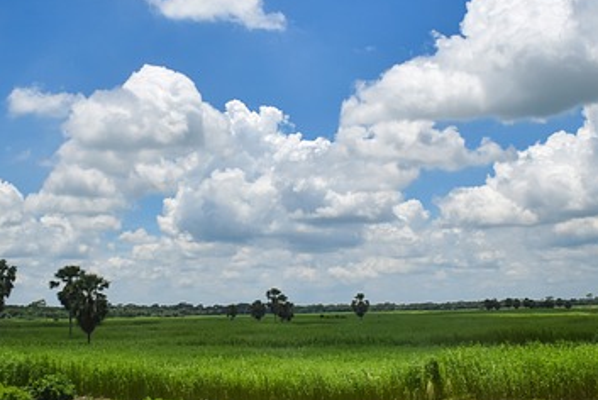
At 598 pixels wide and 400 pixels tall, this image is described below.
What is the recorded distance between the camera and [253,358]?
3621 centimetres

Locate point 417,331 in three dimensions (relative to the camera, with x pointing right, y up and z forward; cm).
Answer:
(1112, -1232, 7240)

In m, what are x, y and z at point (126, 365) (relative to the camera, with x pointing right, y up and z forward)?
(-6.99, -6.68, 31.25)

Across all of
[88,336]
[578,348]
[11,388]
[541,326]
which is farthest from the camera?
[88,336]

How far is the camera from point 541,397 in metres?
27.1

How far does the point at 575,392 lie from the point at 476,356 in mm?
3648

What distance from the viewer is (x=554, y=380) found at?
27.0 meters

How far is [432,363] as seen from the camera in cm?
2885

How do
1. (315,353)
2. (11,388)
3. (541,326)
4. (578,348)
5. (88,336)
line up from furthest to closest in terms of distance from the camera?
(88,336)
(541,326)
(315,353)
(578,348)
(11,388)

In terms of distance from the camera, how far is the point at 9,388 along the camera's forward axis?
86.5ft

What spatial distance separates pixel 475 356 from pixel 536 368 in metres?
2.38

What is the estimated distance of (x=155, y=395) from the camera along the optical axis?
97.6 ft

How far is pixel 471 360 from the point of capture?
2843 cm

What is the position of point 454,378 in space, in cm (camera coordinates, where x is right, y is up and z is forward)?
(564, -647, 2805)

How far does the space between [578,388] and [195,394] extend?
13.8 metres

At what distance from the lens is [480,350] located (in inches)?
1264

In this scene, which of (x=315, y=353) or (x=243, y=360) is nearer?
(x=243, y=360)

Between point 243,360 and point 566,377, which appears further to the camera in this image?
point 243,360

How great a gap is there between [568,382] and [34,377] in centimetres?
2080

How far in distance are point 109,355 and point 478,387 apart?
18.1 metres

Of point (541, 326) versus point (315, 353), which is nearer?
point (315, 353)

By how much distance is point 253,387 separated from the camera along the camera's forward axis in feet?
92.2

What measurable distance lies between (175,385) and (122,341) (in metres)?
40.7
